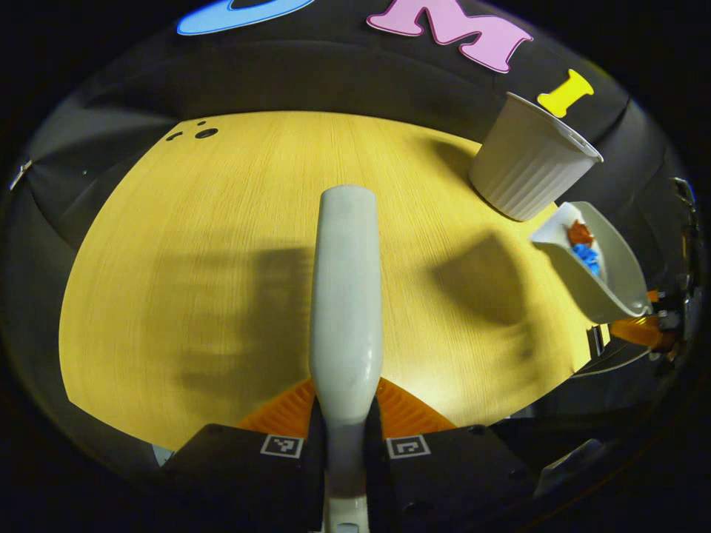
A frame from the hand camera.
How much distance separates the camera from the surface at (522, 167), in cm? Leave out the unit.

28.3

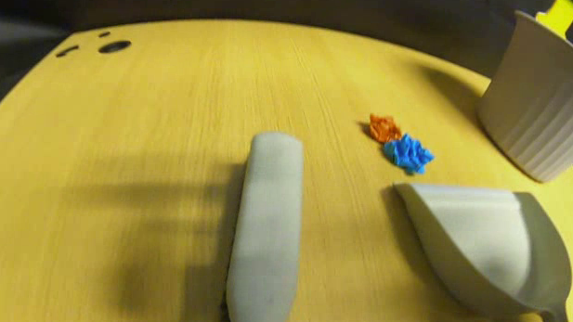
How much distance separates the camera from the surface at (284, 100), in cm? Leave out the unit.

33.8

